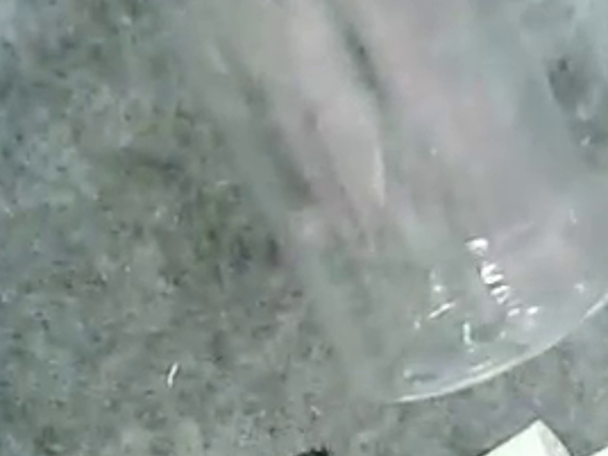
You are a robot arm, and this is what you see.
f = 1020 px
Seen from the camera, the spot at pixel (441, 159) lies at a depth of 164 millimetres.
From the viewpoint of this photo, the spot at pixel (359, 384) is 169 millimetres away.
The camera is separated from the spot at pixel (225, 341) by 169 millimetres.
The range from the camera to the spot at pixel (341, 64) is 163 millimetres.
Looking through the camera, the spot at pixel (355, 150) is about 164 millimetres away.
